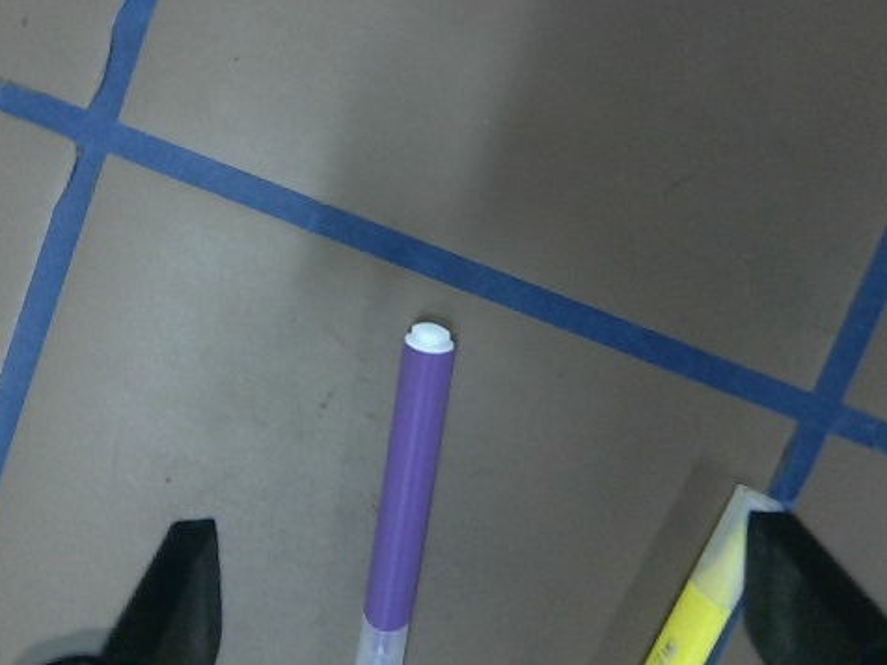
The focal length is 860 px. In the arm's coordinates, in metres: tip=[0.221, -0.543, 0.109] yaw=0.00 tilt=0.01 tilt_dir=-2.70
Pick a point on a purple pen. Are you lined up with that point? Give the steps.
Purple pen: at (427, 360)
Spot straight below the gripper: (455, 372)
Offset right in the picture ≈ -0.009 m
Offset up in the picture ≈ 0.005 m
Picture right, in the arm's axes = (cos(yaw), sin(yaw)) = (cos(0.00), sin(0.00)) = (1.000, 0.000)
Picture up, in the arm's axes = (-sin(yaw), cos(yaw)) = (0.000, 1.000)
Move = offset right * picture right + offset up * picture up = -0.009 * (1.000, 0.000) + 0.005 * (0.000, 1.000) = (-0.009, 0.005) m
Goal = tip + move = (0.221, -0.543) + (-0.009, 0.005) = (0.212, -0.538) m
Length of the move = sqrt((-0.009)^2 + 0.005^2) = 0.010 m
Lined up (within 0.02 m)? 0.010 < 0.02, so yes
